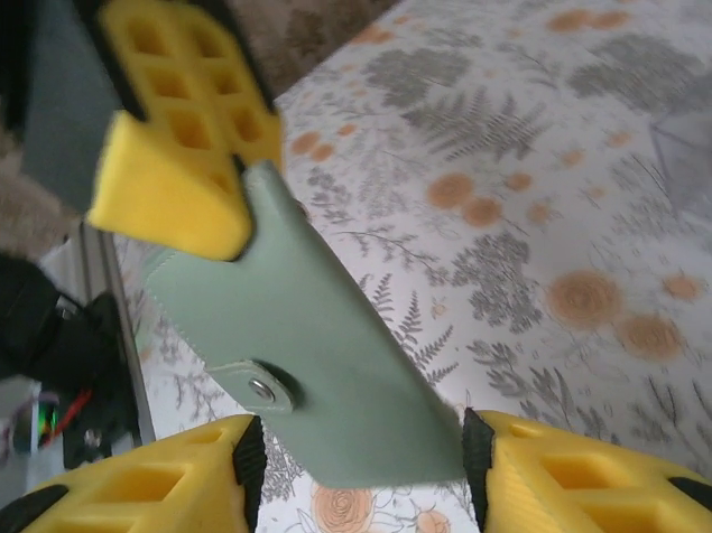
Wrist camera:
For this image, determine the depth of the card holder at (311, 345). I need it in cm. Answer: 12.1 cm
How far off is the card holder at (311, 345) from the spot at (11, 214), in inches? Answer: 26.9 in
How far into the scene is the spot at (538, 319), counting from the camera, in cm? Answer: 27.8 cm
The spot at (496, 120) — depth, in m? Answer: 0.402 m
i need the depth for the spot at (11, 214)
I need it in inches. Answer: 24.0 in
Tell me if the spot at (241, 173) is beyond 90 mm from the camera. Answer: Yep
